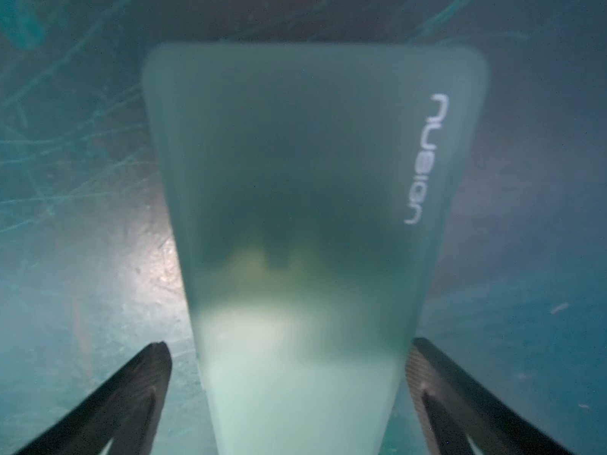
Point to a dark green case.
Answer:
(293,177)

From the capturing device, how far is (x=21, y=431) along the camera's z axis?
13.6 centimetres

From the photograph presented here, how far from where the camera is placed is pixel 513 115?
0.268ft

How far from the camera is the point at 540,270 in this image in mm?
110

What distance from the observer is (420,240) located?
9.8 cm

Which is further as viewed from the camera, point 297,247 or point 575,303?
point 575,303

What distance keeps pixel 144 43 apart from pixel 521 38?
4.05 inches

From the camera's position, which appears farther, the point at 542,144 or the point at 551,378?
the point at 551,378

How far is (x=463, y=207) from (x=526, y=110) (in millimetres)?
31

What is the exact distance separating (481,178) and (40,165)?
146mm

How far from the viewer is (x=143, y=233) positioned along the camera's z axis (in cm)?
8.9

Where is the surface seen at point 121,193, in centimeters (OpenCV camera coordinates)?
(-6.2, -1.1, 8.2)

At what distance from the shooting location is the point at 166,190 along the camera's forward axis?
8.2 cm

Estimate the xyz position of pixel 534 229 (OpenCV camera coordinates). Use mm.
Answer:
(84, 1, 101)

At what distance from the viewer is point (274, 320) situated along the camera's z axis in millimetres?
104

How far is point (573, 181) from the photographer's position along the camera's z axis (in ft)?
0.31

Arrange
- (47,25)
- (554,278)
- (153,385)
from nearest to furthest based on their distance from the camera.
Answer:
(47,25) < (153,385) < (554,278)

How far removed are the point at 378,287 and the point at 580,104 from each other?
3.18 inches
